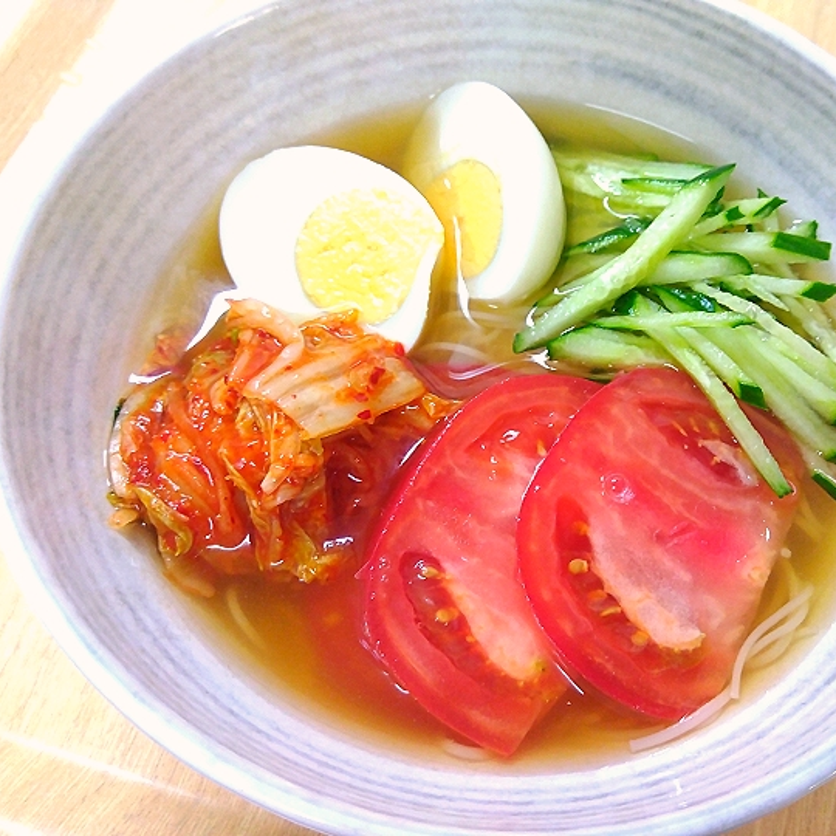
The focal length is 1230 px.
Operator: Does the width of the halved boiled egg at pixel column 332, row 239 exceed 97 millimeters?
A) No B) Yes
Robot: A)
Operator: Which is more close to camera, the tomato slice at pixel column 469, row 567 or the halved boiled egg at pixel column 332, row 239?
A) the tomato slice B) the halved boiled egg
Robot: A)
